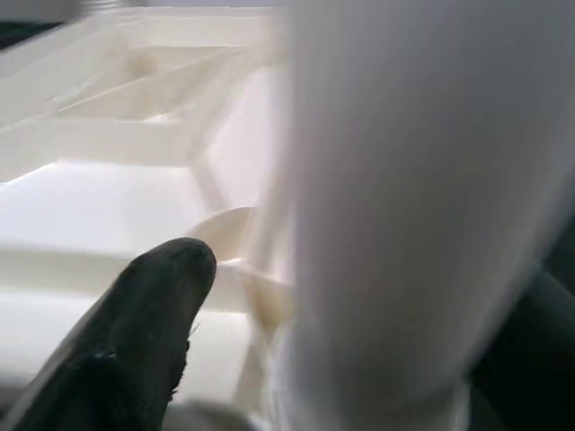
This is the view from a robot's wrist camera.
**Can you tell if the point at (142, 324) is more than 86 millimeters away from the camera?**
No.

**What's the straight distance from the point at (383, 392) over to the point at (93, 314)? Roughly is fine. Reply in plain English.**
My estimate is 52 millimeters.

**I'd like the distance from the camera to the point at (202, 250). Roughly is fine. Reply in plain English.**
The point at (202, 250) sits about 90 millimeters away.

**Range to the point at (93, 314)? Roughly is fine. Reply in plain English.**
Roughly 63 millimeters from the viewpoint.

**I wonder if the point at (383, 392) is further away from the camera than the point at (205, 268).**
No.

